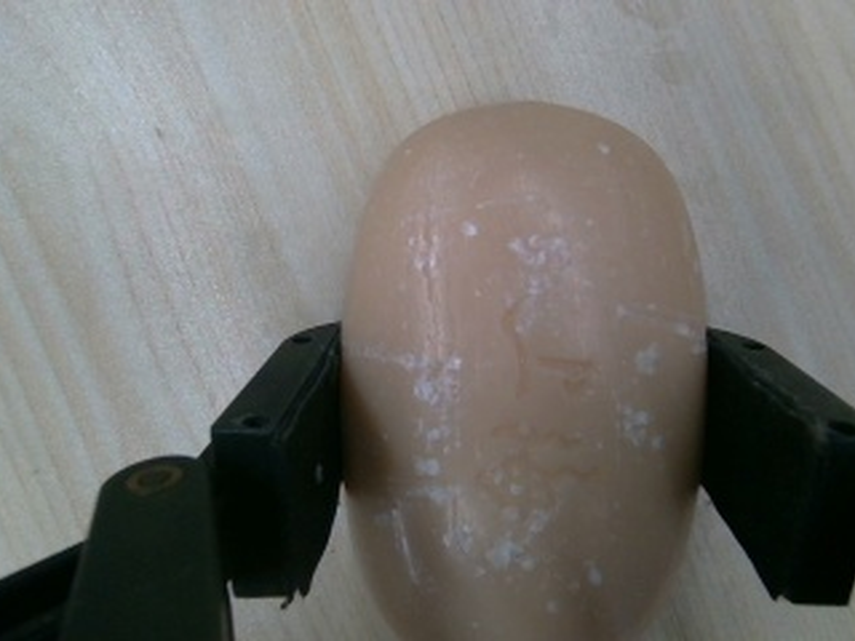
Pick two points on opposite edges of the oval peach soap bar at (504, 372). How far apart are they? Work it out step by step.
True span ≈ 4.8 cm
Edge pixels: (343, 372), (704, 372)
Span in the image = 704 - 343 = 361 px
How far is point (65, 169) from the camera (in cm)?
10.4
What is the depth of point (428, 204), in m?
0.073
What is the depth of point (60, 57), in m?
0.103
